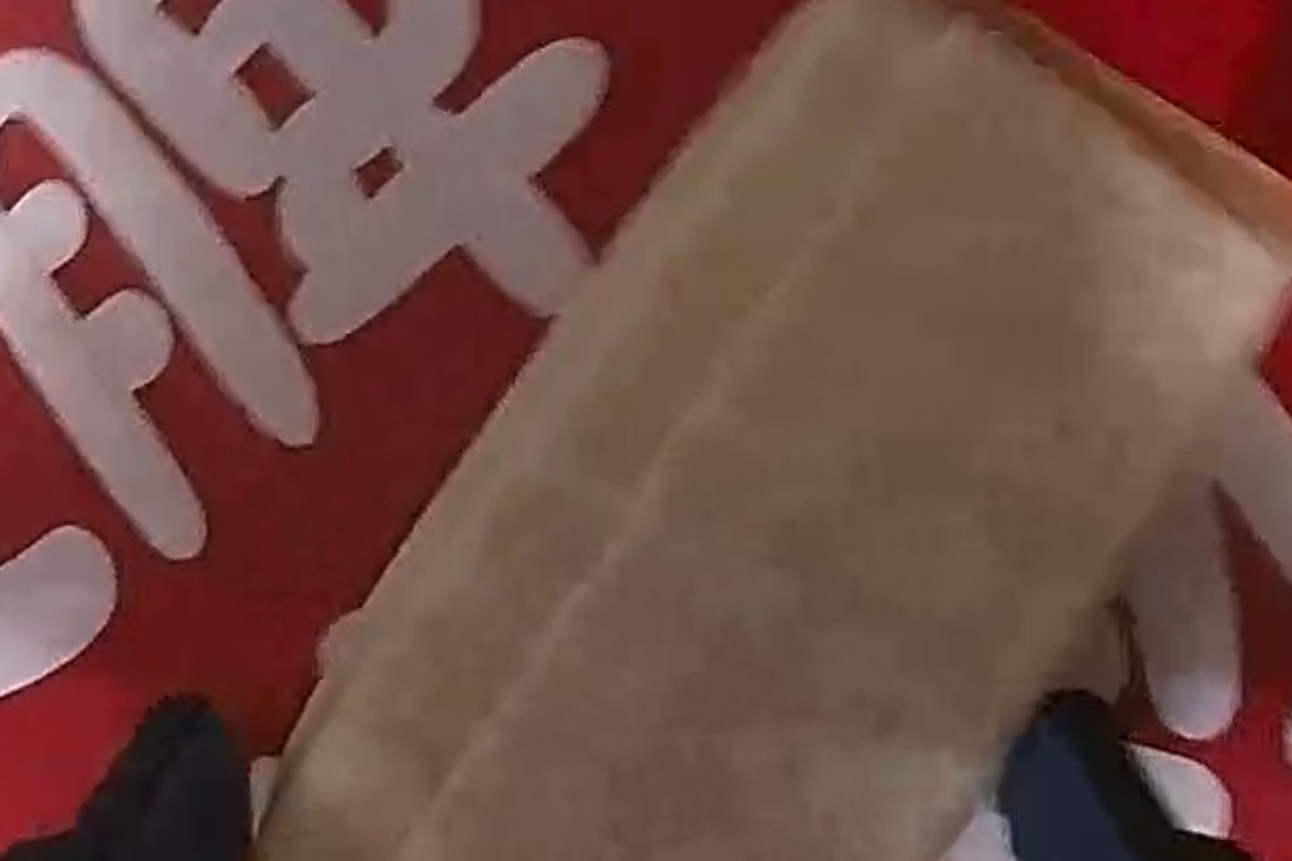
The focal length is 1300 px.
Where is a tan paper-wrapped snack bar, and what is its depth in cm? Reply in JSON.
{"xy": [716, 634], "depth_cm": 10.9}
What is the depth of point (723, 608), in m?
0.109
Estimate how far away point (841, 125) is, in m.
0.113
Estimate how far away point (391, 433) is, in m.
0.132
